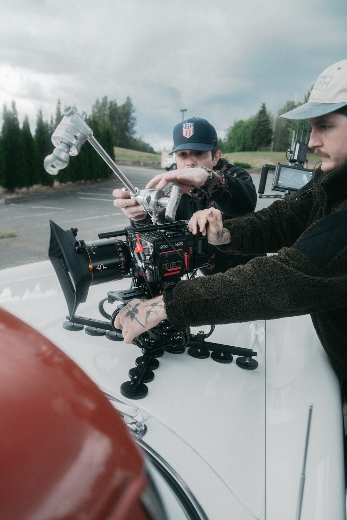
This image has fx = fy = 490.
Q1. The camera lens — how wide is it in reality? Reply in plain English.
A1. The span of the camera lens from edge to edge is 11 cm.

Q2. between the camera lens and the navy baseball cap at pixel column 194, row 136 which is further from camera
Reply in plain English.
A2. Of the two, the camera lens and the navy baseball cap at pixel column 194, row 136, the farther is the navy baseball cap.

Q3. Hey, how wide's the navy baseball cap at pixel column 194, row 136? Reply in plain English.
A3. The width of the navy baseball cap at pixel column 194, row 136 is 17 cm.

